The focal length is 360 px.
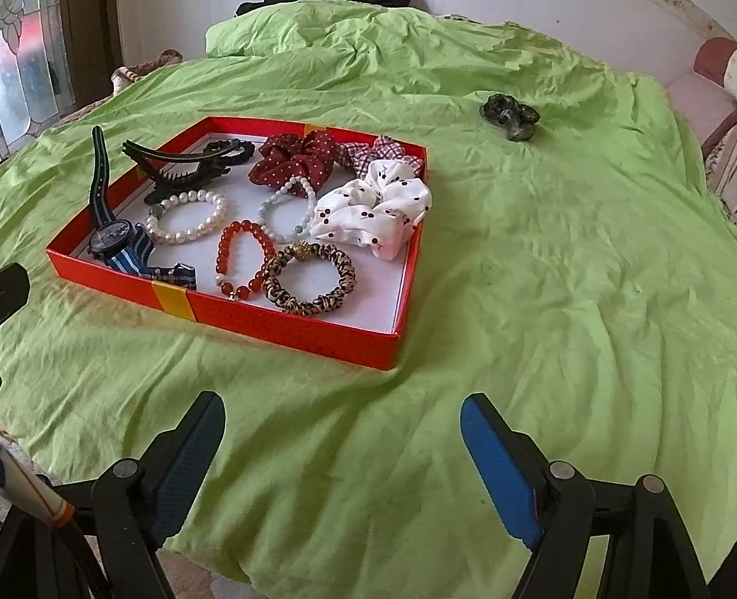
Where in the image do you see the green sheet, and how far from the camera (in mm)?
[551, 278], 273 mm

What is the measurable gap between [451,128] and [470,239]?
0.28 meters

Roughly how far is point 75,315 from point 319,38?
2.263 ft

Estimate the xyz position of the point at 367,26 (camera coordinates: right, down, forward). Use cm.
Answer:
(1.0, -52.7, 53.3)

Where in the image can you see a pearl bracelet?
(188, 217)

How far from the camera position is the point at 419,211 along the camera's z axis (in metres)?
0.24

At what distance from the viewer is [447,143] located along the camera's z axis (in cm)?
43.2

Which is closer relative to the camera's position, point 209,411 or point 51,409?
point 209,411

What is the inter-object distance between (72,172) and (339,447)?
419 mm

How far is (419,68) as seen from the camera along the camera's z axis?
0.55 m

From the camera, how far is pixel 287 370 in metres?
0.18

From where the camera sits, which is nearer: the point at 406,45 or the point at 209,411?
the point at 209,411

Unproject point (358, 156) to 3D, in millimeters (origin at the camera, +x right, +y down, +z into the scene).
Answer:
(-8, -134, 313)

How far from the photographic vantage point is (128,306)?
0.614ft

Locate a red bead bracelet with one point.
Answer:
[240,260]

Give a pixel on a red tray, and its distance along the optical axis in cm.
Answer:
[286,327], 17.8 cm

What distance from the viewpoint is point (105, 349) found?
16.4 cm

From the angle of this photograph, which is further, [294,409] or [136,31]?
[136,31]

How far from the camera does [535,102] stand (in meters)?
0.53

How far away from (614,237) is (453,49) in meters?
0.46

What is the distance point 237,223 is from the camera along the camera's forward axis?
0.25m

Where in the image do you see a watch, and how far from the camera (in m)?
(111, 235), 0.219 m

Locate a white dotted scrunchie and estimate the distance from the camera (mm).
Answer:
[373, 214], 224 mm
